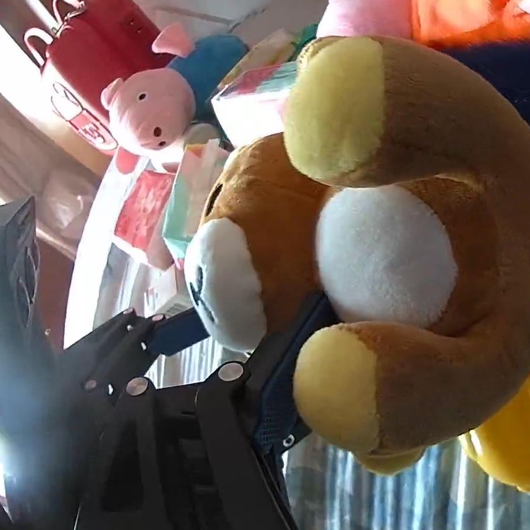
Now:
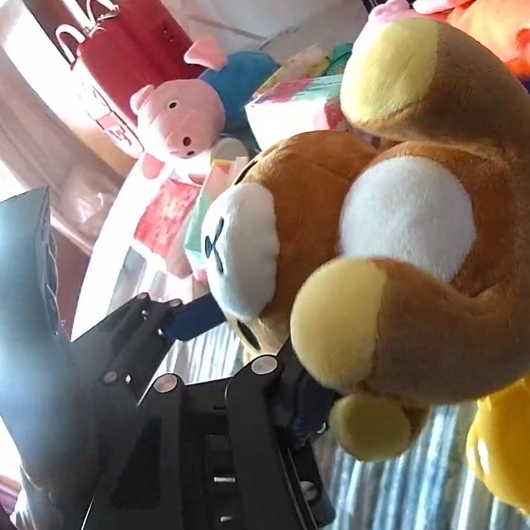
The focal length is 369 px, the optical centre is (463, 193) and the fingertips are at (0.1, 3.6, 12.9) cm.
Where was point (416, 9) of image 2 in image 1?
out of view
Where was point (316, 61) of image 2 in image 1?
[282, 46]
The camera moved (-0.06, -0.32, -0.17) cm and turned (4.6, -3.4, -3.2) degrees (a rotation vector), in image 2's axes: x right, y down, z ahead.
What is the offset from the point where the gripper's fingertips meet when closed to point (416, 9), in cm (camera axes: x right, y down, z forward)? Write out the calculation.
In image 1: out of view, so can't triangulate
Depth ≈ 21.1 cm
Right of the camera ≈ -3.0 cm
Down from the camera ≈ -11.6 cm
Offset = (right, down, depth) − fingertips = (-3.0, -11.6, 21.1) − (0.1, 3.6, 12.9) = (-3.1, -15.2, 8.2) cm
Would closing now pinch that exact spot? no
